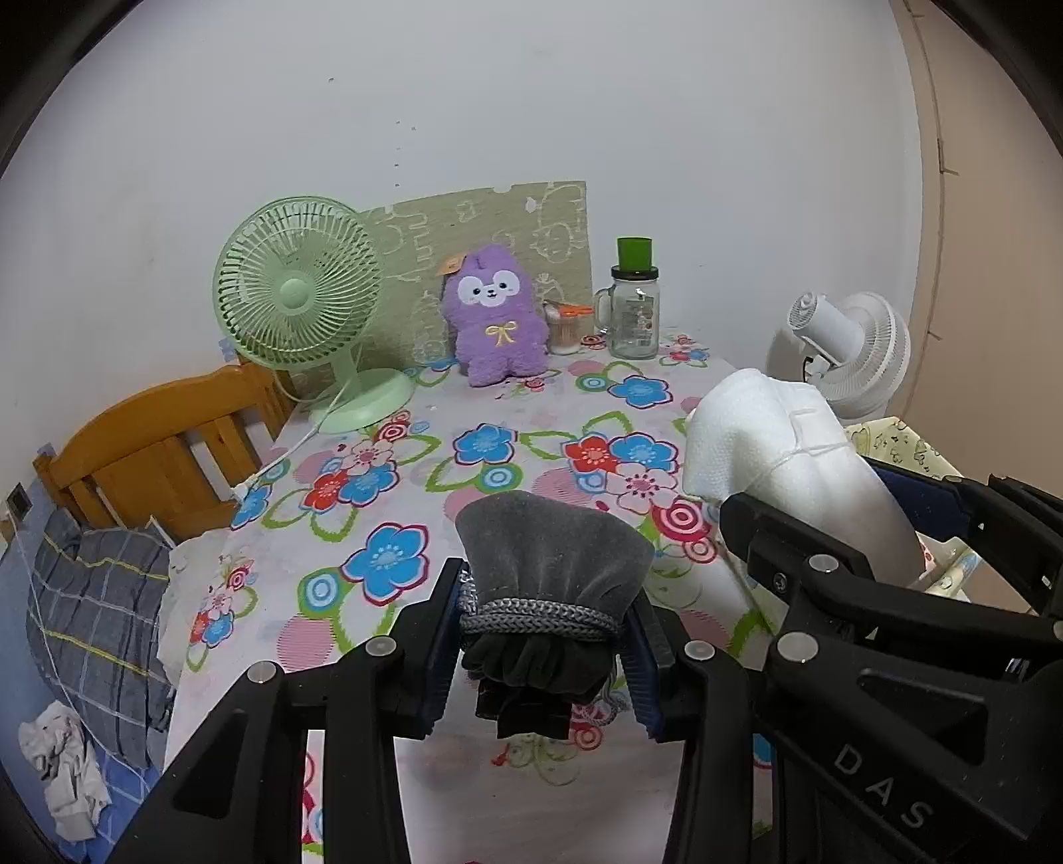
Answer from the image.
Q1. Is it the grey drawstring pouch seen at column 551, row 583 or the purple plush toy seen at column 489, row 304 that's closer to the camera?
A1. the grey drawstring pouch

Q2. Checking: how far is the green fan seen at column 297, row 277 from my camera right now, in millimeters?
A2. approximately 355 millimeters

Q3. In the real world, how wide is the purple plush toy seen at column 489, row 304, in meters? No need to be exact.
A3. approximately 0.12 meters

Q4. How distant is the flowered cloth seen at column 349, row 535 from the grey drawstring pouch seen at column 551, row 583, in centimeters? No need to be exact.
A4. approximately 33 centimeters

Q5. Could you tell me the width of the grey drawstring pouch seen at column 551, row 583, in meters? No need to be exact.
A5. approximately 0.04 meters

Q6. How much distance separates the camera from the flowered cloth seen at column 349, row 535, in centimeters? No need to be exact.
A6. approximately 36 centimeters

